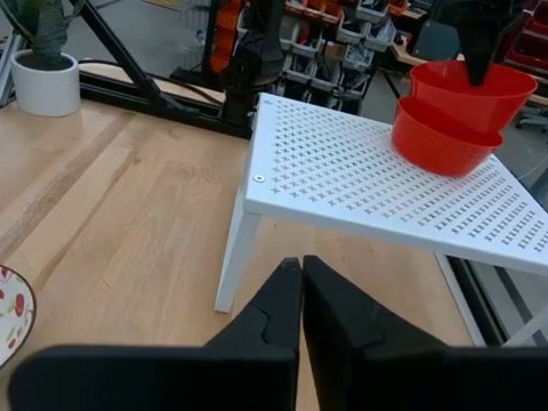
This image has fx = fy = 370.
the plain red mini bowl located at (445,147), width
Give it in centimetres.
Answer:
5.7
What is the maximum extent of the plain red mini bowl located at (445,147), in centimetres?
Answer:
10.0
Can you tell how far the plain red mini bowl located at (445,147) is from the camera, in centimetres?
Answer:
37.4
the white perforated board located at (333,180) or the potted plant located at (45,70) nearer to camera
Answer:
white perforated board
